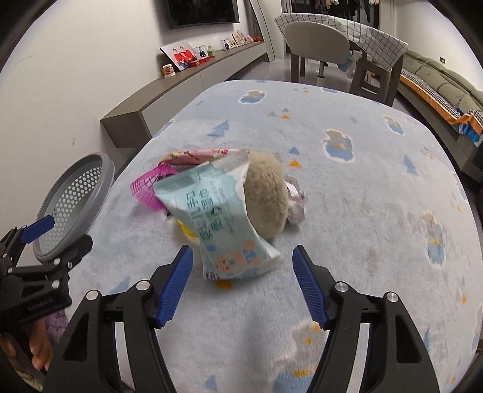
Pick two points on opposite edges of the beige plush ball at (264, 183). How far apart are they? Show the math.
Physical size ≈ 7.1 cm
Endpoints: (261, 152), (271, 237)
Size in the image = √((271 − 261)² + (237 − 152)²) = 86 px
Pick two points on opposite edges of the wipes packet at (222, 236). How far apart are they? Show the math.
Physical size ≈ 9.5 cm
Endpoints: (198, 165), (237, 278)
Size in the image = √((237 − 198)² + (278 − 165)²) = 120 px
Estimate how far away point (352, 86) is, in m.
1.07
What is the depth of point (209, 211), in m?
0.12
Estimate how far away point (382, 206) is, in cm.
18.8
